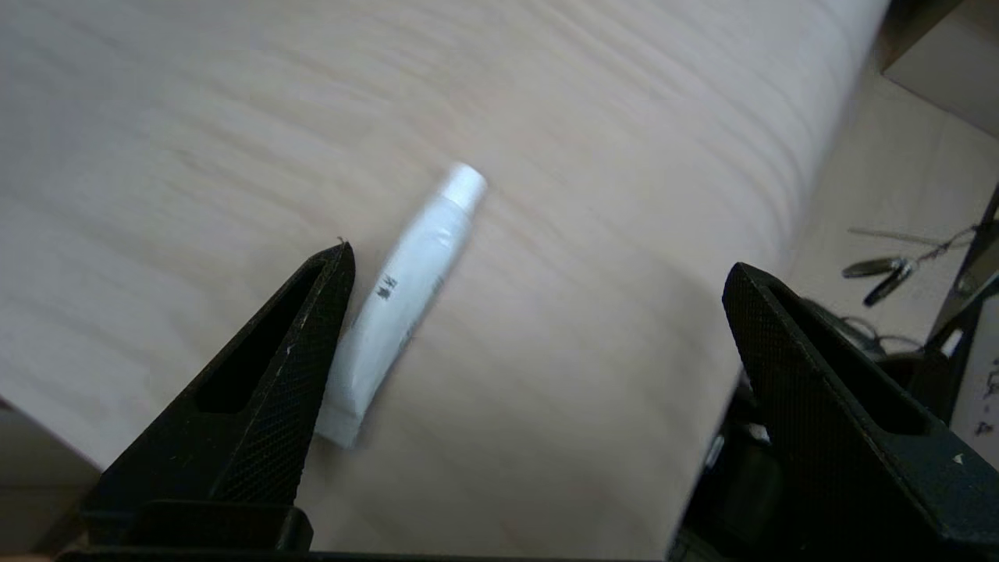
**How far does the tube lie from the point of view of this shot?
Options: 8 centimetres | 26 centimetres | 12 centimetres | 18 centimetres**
12 centimetres

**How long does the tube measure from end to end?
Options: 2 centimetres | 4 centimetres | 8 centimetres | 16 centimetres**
8 centimetres

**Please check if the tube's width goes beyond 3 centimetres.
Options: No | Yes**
No

